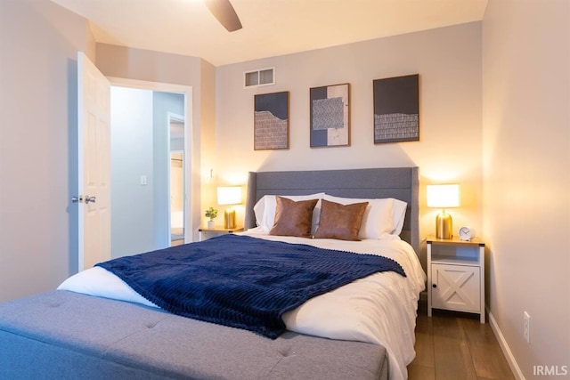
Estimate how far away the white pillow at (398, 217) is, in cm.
293.6
